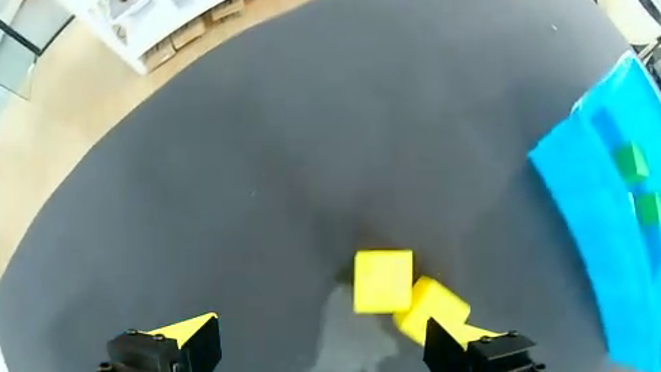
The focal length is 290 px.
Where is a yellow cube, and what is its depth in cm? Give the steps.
Position in the image: (381, 271)
Edge pixels: (383, 250), (383, 313)
Size in the image = 313 - 250 = 63 px
Real size: about 3.4 cm
Distance from the camera = focal length * real size / size in the image = 290 * 3.4 / 63 = 15.7 cm
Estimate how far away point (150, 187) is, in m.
0.198
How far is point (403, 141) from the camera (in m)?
0.186
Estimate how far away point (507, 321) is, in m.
0.161
